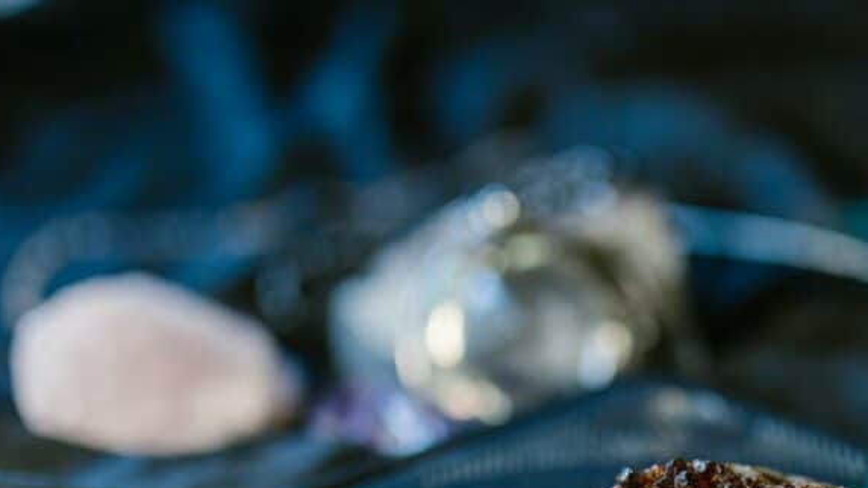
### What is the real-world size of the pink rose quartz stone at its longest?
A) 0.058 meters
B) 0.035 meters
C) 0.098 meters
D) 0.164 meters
A) 0.058 meters

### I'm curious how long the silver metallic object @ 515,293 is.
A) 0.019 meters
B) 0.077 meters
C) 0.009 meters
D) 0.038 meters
B) 0.077 meters

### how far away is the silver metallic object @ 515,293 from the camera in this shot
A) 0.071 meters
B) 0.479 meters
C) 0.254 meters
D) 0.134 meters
B) 0.479 meters

